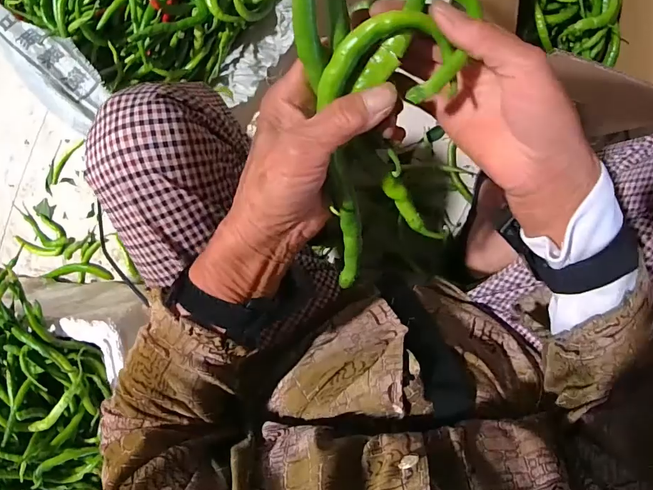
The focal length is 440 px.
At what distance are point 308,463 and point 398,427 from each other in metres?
0.09

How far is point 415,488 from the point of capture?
0.743ft

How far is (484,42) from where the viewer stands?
0.20 m

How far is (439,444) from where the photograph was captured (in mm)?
269

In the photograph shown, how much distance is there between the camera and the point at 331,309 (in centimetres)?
44.4

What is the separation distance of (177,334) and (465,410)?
0.23 meters

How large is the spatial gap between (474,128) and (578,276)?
0.366 ft

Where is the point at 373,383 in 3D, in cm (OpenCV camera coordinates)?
(3.8, 11.0, 33.3)

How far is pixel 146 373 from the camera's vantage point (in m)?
0.30

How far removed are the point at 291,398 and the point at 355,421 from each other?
5.9 cm

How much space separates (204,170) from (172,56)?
1.379 ft

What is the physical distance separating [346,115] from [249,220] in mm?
86

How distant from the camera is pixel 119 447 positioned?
0.27 m

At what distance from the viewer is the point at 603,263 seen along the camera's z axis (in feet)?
0.75

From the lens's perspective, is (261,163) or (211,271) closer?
(261,163)

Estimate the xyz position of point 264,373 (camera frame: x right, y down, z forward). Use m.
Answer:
(-0.059, 0.124, 0.409)

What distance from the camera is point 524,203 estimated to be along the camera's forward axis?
0.24 m

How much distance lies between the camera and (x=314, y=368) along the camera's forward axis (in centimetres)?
37.5

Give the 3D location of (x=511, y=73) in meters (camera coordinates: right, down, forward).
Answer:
(0.096, -0.085, 0.198)
